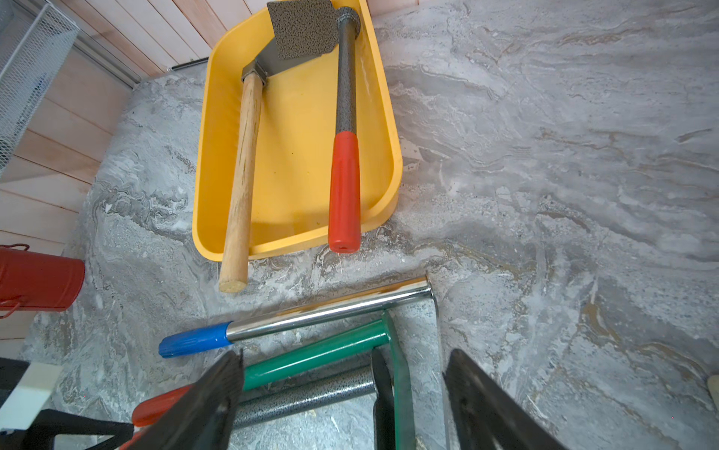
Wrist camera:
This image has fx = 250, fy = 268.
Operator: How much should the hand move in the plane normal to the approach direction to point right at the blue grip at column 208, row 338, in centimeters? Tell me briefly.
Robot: Move the gripper 16.7 centimeters left and 16.5 centimeters down.
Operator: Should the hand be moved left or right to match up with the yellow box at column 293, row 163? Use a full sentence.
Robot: Relative to the gripper, the yellow box at column 293, row 163 is on the left.
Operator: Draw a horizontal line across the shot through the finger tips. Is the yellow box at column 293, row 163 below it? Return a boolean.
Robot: False.
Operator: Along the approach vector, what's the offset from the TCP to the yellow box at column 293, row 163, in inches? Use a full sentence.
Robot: The forward offset of the yellow box at column 293, row 163 from the gripper's fingertips along the approach axis is 11.5 inches.
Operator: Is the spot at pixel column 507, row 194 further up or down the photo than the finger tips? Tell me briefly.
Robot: The spot at pixel column 507, row 194 is further up in the photo.
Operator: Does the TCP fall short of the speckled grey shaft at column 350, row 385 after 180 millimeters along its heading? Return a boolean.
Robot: false
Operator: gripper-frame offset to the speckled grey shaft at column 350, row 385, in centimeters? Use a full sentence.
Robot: It's 0.4 centimeters right, 14.6 centimeters down and 8.5 centimeters forward in the gripper's frame.
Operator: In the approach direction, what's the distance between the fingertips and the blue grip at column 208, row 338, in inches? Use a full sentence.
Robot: Projected onto the approach axis, the distance from the fingertips to the blue grip at column 208, row 338 comes to 5.9 inches.
